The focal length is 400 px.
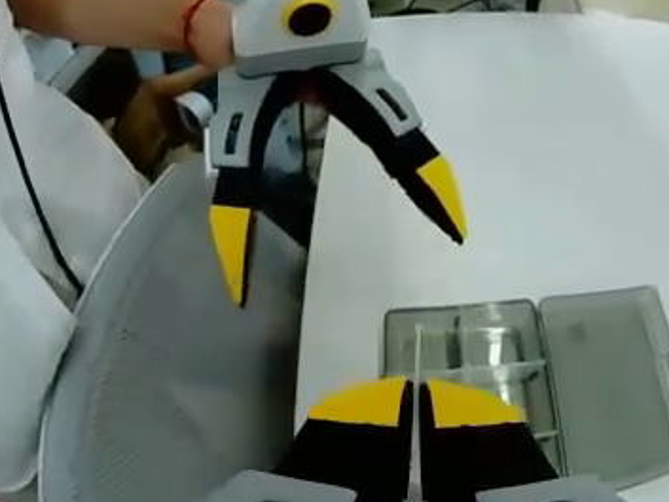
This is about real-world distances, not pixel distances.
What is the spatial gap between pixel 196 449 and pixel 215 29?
11.62 inches

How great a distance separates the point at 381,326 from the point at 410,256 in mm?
76

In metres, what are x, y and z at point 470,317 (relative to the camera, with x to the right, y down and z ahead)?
(0.105, 0.054, 0.298)

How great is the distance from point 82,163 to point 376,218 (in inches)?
11.21

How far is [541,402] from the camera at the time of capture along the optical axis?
9.99 inches

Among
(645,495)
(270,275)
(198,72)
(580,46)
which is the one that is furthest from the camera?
(198,72)

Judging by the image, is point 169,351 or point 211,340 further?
point 211,340

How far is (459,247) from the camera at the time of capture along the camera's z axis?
14.54 inches

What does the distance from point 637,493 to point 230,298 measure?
372 mm

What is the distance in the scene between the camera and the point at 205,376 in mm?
304

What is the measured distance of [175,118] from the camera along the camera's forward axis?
1267 mm

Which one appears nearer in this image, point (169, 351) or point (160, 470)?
point (160, 470)

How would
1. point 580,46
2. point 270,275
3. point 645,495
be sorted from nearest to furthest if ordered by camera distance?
point 645,495, point 270,275, point 580,46

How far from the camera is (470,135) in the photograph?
451 mm

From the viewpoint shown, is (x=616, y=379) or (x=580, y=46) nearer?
(x=616, y=379)

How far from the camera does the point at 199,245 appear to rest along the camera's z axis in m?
0.315

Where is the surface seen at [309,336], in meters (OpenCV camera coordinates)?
(-0.024, 0.076, 0.354)

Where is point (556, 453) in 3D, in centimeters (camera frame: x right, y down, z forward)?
(14.1, 14.6, 21.9)

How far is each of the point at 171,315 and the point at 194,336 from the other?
0.084 ft

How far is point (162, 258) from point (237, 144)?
13.4 cm

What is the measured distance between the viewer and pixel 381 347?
13.17 inches

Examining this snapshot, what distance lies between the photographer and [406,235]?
39.1cm

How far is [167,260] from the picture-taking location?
0.960 ft
